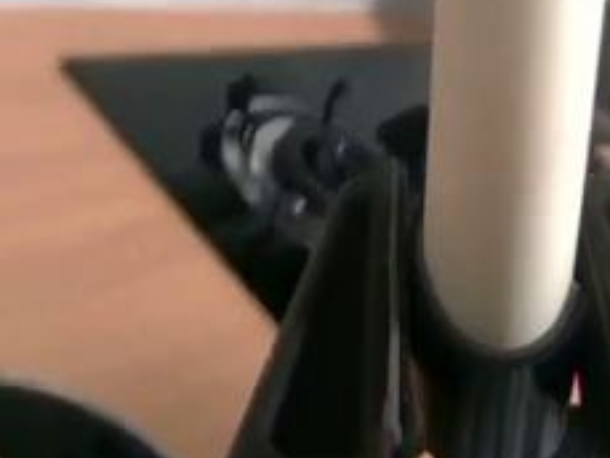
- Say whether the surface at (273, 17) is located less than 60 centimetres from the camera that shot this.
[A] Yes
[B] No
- B
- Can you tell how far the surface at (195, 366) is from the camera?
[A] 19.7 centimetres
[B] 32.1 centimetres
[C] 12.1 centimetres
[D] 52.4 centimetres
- D
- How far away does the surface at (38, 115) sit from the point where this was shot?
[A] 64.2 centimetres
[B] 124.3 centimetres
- A
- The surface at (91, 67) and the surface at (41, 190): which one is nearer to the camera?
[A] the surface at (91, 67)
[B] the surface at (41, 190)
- B
